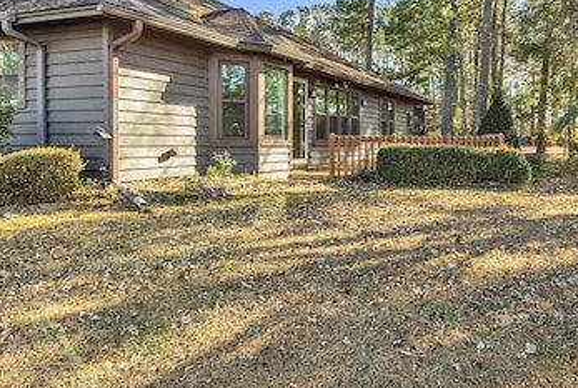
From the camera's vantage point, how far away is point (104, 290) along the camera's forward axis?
4.17 m

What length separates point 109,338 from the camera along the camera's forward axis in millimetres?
3430

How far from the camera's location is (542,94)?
1666 cm

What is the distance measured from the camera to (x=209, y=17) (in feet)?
34.8

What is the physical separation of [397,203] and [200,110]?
4.65 meters

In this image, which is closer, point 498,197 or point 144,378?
point 144,378

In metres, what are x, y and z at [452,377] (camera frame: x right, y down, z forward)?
(0.90, 1.00, 2.76)

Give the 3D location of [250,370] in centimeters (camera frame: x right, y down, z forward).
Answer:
(-19, 97, 299)

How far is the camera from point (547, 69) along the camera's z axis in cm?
1634

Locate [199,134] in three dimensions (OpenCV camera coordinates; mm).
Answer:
(-1687, -1201, 10087)

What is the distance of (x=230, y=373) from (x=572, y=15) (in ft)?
23.6

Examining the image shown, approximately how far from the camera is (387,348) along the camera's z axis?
122 inches

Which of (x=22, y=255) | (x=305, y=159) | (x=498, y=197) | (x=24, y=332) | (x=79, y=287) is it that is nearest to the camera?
(x=24, y=332)

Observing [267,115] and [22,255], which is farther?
[267,115]

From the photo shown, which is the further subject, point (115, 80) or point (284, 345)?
point (115, 80)

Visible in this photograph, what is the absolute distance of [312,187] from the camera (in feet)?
30.3

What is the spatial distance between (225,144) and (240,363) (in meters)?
7.40

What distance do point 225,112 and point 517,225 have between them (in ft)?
20.5

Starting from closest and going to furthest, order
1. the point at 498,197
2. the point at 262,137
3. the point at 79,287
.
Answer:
the point at 79,287 < the point at 498,197 < the point at 262,137

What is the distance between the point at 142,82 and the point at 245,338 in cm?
664

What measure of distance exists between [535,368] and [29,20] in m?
8.70

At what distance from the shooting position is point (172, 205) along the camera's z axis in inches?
297

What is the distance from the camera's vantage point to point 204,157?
10.2 meters
